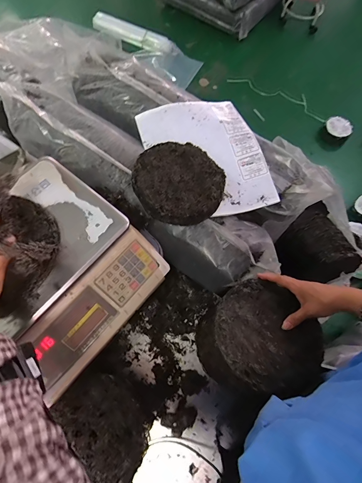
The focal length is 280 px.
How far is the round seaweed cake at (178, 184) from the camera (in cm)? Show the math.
Opposite edges: (131, 181), (226, 181)
True size ≈ 21.4 cm
Size in pixels = 226 - 131 = 95 px
Depth = focal length · true size / size in pixels = 280 · 21.4 / 95 = 63.1 cm
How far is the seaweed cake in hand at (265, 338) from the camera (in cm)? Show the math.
Opposite edges: (265, 280), (266, 394)
True size ≈ 20.8 cm
Size in pixels = √((266 - 265)² + (394 - 280)²) = 114 px
Depth = focal length · true size / size in pixels = 280 · 20.8 / 114 = 51.1 cm
